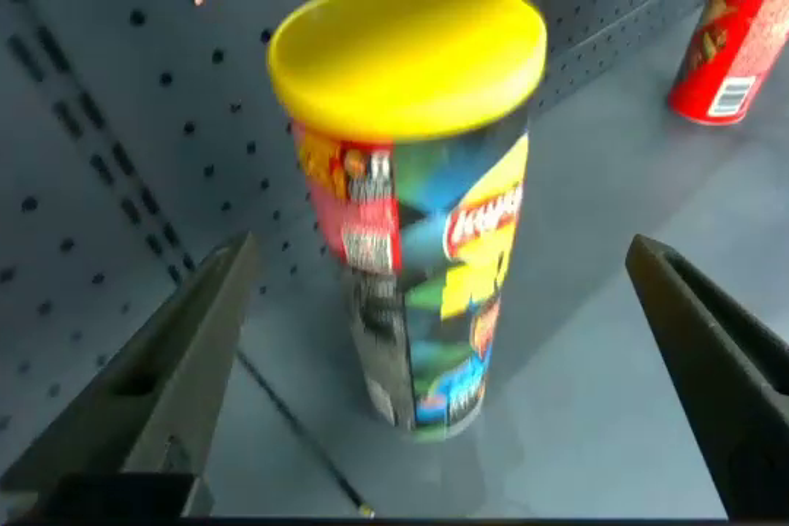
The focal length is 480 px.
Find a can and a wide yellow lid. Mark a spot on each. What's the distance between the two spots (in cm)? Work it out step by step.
Can: pixel (742, 31), depth ≈ 35.9 cm
Wide yellow lid: pixel (396, 70), depth ≈ 11.0 cm
Offset in the image plane ≈ 29.2 cm
Depth offset = 35.9 − 11.0 = 24.9 cm
Straight-line distance = √(offset in the image plane² + depth offset²) = √(29.2² + 24.9²) = 38.4 cm
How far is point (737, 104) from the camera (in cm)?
40.4
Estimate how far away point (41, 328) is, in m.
0.240
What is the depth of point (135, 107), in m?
0.210
